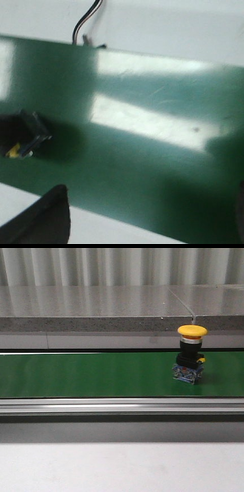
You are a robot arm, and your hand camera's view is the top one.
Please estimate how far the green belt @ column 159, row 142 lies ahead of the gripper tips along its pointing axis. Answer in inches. 4.4in
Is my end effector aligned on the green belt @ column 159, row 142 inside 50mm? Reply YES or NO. YES
